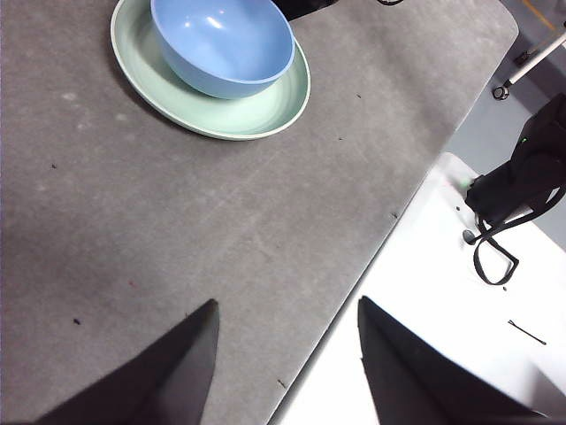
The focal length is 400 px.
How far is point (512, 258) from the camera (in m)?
0.498
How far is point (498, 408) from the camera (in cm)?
6.8
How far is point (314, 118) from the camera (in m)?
0.460
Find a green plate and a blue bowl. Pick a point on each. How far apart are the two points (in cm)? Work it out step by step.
Green plate: at (258, 115), depth ≈ 42.1 cm
Blue bowl: at (228, 48), depth ≈ 43.6 cm
Gap in the image plane ≈ 8.3 cm
Depth gap = 43.6 − 42.1 = 1.5 cm
Total distance = √(gap in the image plane² + depth gap²) = √(8.3² + 1.5²) = 8.4 cm
